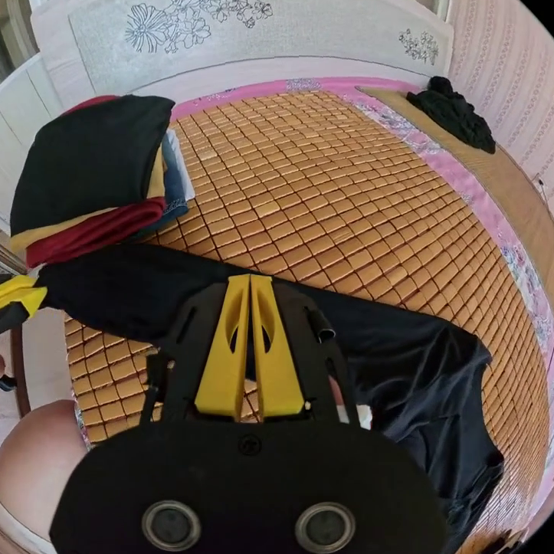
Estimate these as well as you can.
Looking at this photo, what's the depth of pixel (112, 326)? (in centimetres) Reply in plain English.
Relative to the camera, pixel (112, 326) sits at a depth of 20 cm.
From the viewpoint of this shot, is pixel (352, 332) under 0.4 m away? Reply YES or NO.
YES
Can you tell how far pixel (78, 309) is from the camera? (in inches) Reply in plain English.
The range from the camera to pixel (78, 309) is 8 in.
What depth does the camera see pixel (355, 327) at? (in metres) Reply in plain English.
Seen from the camera, pixel (355, 327) lies at a depth of 0.22 m.
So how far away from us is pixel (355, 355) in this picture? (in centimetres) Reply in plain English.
The estimated depth of pixel (355, 355) from the camera is 21 cm.
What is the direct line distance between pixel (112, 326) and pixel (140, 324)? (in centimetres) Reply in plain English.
Between pixel (112, 326) and pixel (140, 324), the distance is 4 cm.
